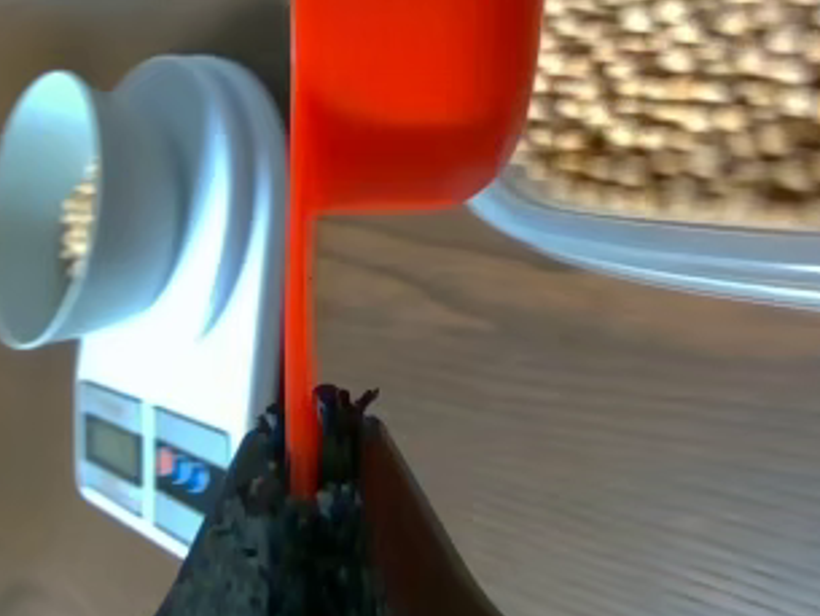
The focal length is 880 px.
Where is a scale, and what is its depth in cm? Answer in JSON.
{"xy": [173, 299], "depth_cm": 36.9}
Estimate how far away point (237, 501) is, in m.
0.079
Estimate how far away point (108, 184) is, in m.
0.336
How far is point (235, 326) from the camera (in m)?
0.355
